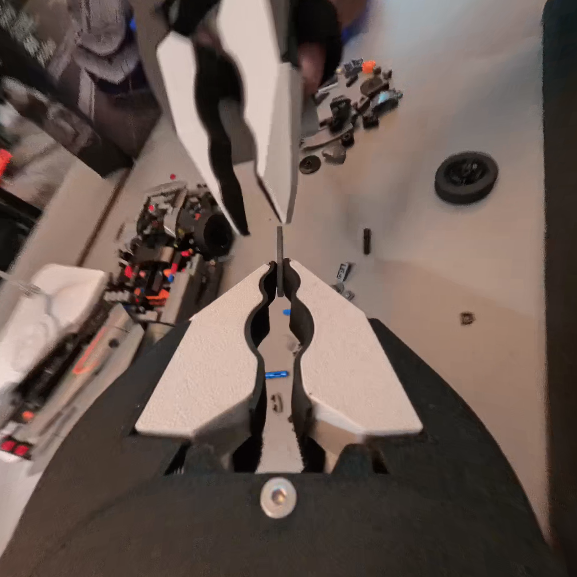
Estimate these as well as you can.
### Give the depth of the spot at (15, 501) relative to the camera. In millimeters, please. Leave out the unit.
279

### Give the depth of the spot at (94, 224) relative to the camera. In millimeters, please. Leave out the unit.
428

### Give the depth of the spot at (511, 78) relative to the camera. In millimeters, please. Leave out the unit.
276

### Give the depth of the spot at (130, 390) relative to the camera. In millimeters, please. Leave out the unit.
70

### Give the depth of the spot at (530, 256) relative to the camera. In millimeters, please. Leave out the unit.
213

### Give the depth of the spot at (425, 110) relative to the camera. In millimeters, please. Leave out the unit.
296

